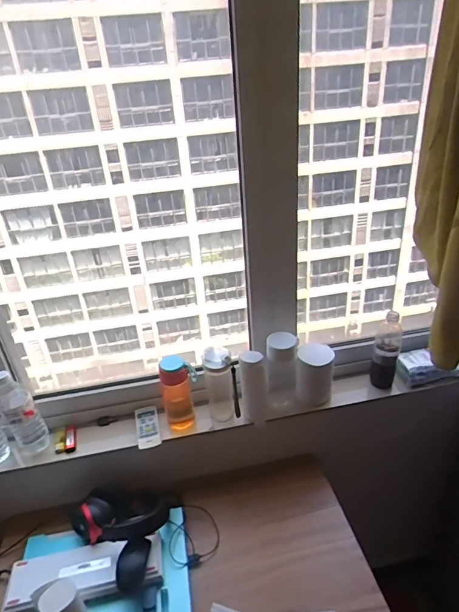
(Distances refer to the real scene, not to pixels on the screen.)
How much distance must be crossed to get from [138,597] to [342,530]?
465 millimetres

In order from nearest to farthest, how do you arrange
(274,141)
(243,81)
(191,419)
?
(243,81) < (274,141) < (191,419)

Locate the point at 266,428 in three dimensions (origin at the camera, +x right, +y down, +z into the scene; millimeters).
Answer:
(95, 319, 1076)

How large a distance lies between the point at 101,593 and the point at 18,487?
379 mm

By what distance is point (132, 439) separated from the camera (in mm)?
1021

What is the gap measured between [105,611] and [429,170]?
94.7cm

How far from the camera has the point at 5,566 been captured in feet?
3.06

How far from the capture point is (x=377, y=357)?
109.6 centimetres

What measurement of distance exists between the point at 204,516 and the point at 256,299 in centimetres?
54.0

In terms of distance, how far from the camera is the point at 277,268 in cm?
97.3

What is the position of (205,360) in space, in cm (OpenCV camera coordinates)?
(-5.6, 12.7, 97.2)

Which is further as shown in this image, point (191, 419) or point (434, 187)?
point (191, 419)

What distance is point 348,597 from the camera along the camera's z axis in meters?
0.83

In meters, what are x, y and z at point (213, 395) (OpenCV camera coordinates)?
(-0.041, 0.227, 1.048)

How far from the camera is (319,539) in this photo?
94.8cm

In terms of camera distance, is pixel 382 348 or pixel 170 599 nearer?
pixel 170 599

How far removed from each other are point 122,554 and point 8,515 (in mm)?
374

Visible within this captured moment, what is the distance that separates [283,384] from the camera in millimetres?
1078

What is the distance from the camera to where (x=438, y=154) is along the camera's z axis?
45.2cm

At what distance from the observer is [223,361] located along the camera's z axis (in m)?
0.96

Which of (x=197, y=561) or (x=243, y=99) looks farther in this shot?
(x=197, y=561)

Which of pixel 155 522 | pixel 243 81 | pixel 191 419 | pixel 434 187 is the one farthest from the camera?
pixel 191 419

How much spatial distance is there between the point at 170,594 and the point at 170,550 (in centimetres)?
8.9
